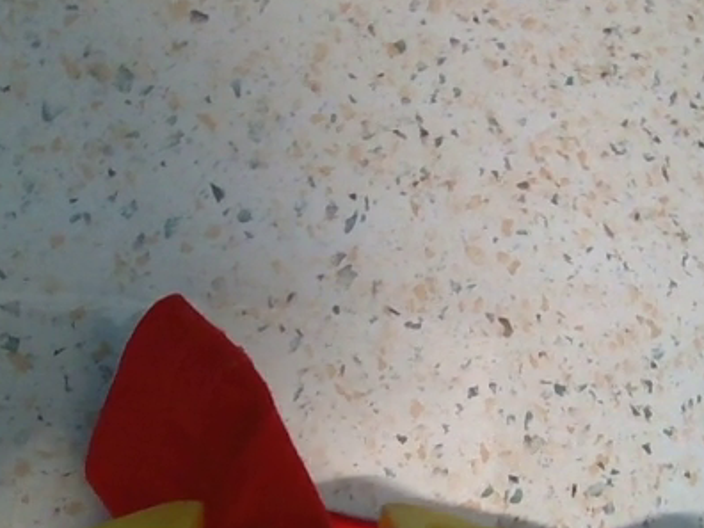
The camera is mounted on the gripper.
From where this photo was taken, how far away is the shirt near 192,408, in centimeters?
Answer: 9.9 centimeters
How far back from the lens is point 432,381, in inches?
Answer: 5.4 inches
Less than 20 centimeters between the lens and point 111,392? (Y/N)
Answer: Y
